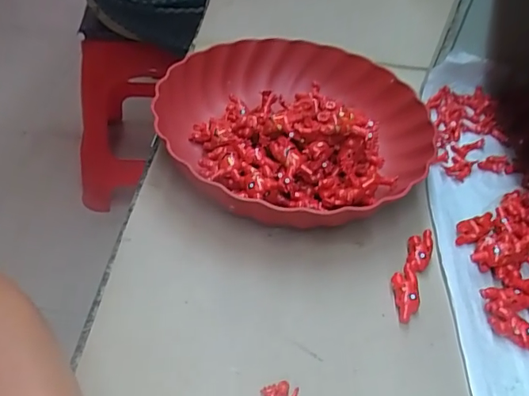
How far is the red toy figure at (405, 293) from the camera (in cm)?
35.7
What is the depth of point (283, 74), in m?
0.413
